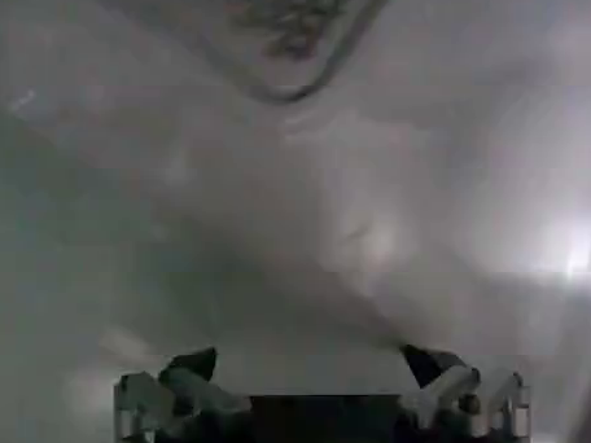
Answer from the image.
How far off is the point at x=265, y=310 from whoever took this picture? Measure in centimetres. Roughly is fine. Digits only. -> 18
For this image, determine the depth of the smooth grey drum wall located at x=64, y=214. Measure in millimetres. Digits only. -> 157
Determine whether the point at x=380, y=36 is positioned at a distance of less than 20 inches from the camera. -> Yes.
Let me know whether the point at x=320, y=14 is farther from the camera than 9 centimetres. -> Yes.
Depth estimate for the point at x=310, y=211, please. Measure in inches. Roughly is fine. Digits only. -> 7
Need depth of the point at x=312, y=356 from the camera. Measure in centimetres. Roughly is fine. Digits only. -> 19
